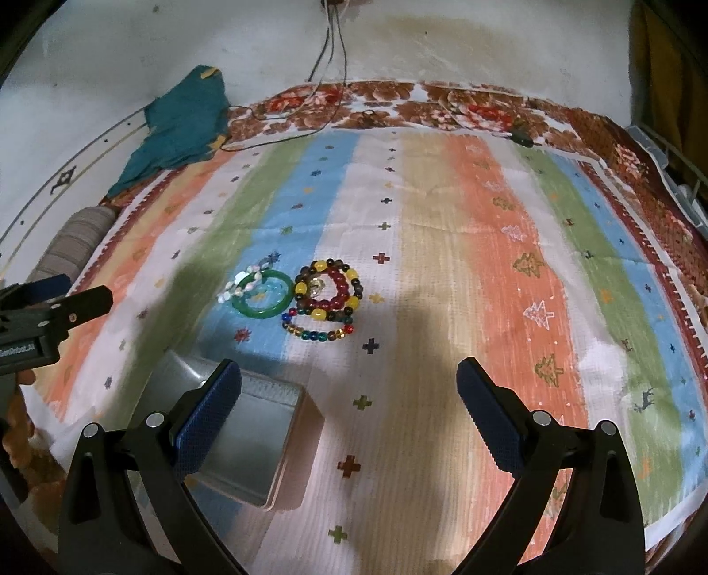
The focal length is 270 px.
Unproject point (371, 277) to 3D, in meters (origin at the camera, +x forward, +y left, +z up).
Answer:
(0.312, -0.020, 0.013)

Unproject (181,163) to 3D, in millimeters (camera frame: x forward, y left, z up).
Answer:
(675, 547, 400)

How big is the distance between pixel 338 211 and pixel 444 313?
8.79 inches

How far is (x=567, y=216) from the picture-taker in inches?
14.29

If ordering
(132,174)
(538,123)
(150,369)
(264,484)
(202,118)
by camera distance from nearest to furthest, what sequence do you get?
(264,484) < (150,369) < (538,123) < (132,174) < (202,118)

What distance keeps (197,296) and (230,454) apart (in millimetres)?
213

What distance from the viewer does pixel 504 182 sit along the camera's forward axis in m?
0.422

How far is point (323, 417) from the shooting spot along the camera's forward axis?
0.212m

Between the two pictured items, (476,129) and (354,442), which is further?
(476,129)

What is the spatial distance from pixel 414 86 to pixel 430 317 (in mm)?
833

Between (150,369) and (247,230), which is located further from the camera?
(247,230)

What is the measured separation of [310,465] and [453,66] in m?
1.089

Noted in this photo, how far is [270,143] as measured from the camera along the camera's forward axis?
640mm

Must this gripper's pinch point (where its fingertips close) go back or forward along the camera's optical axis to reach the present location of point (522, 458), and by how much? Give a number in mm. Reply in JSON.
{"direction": "back", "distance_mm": 75}

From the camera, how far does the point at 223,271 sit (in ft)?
1.147

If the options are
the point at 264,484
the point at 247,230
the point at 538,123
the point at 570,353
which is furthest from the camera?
the point at 538,123

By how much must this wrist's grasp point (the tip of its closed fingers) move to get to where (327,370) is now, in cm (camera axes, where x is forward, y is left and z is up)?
(12.0, 2.6, -4.1)

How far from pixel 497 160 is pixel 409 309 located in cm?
43.7

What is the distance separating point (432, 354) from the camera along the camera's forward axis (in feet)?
0.805

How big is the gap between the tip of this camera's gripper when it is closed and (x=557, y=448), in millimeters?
98

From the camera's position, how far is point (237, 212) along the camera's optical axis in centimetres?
44.1

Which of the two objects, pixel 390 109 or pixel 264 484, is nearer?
pixel 264 484

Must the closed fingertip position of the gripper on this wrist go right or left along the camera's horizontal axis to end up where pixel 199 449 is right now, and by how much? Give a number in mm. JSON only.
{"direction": "left", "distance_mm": 50}

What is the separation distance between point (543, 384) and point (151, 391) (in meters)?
0.364

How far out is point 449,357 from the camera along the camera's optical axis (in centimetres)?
24.2

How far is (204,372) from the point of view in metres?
0.218

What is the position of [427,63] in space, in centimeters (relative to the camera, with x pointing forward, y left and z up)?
(66.8, -25.3, 77.2)
